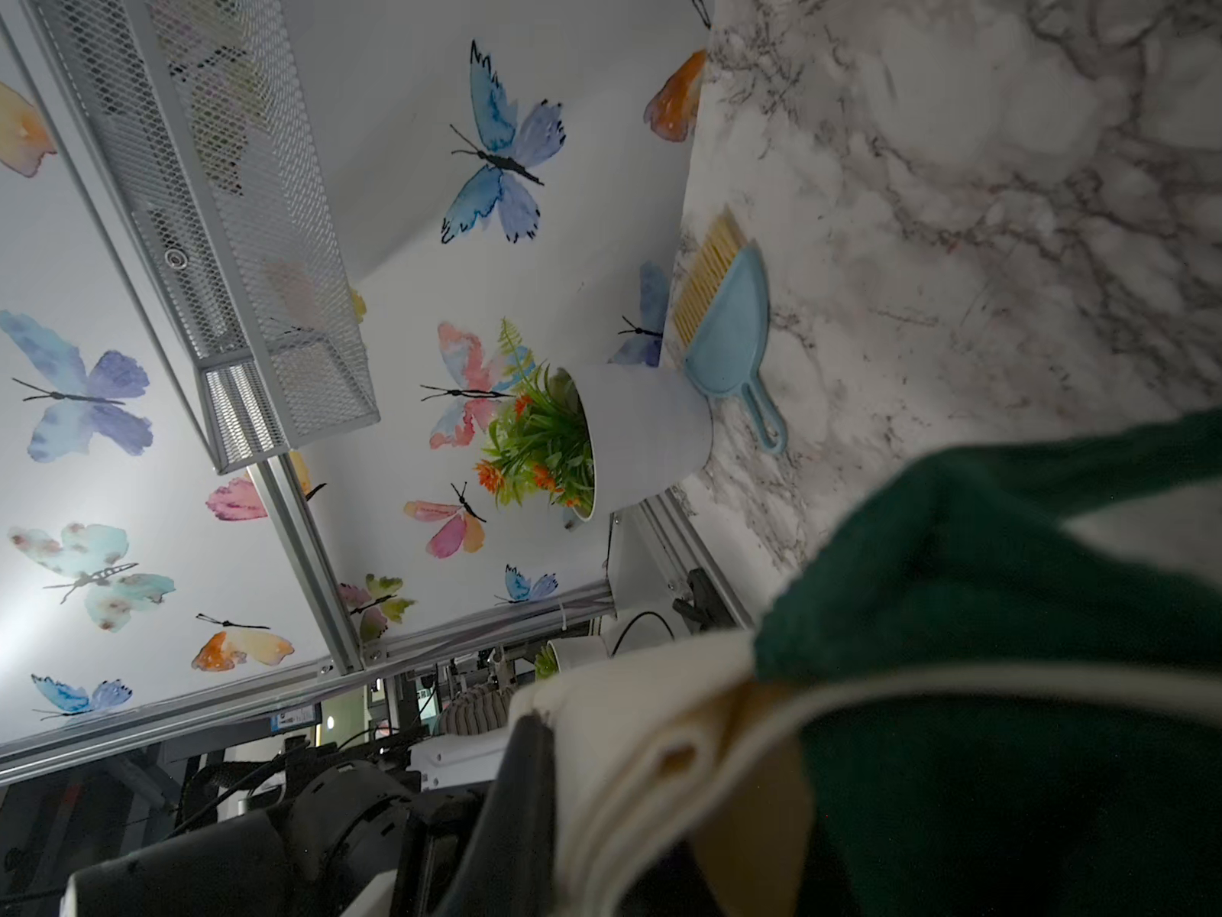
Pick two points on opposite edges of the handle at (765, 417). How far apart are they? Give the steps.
Actual size ≈ 5.4 cm
Edges: (749, 378), (780, 453)
Size in pixels = √((780 - 749)² + (453 - 378)²) = 81 px
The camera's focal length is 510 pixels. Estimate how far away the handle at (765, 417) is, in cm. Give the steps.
Depth = focal length · actual size / size in pixels = 510 · 5.4 / 81 = 34.0 cm
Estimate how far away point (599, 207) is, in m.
0.48
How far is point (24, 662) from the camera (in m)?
0.58
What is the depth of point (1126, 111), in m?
0.17
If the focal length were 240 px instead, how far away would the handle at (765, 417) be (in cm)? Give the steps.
Depth = focal length · actual size / size in pixels = 240 · 5.4 / 81 = 16.0 cm
